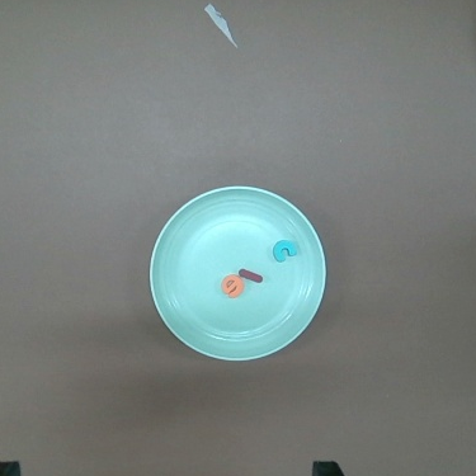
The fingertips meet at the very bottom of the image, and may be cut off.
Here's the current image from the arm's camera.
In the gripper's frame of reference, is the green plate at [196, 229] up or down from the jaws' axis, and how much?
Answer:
Up 92 mm
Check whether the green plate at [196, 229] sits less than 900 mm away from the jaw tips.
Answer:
Yes
